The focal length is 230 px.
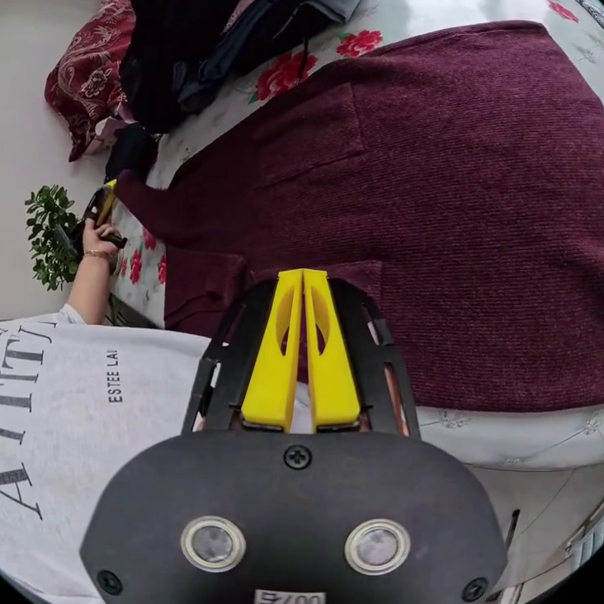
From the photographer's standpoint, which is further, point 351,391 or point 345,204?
point 345,204

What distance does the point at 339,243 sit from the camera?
267 millimetres

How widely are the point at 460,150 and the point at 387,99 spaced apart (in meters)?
0.116

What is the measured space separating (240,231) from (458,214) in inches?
12.12

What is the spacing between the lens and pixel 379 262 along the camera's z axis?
24.2 cm

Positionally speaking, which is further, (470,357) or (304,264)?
(304,264)

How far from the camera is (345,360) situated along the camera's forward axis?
0.076m

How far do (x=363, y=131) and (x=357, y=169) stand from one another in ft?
0.177

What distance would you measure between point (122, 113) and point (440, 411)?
4.300 feet

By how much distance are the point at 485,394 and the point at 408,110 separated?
12.59 inches

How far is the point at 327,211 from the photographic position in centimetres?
27.3

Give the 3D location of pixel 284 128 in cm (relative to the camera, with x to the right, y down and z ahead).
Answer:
(-2.5, -26.6, 29.6)

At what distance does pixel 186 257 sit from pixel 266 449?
0.470 metres

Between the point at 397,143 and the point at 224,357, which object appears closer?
the point at 224,357

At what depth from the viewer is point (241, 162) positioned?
352 mm

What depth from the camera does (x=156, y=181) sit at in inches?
23.65

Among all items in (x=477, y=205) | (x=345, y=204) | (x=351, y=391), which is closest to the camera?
(x=351, y=391)

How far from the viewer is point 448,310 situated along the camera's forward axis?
0.676 ft

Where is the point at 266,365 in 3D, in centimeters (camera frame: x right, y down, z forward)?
(-1.2, 2.1, 7.5)

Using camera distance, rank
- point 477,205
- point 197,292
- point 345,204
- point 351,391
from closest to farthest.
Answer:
point 351,391
point 477,205
point 345,204
point 197,292

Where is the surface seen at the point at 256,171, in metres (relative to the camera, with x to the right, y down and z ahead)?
(-0.073, -0.210, 0.334)

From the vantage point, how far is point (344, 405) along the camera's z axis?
6.5cm

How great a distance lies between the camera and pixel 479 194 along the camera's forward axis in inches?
6.95
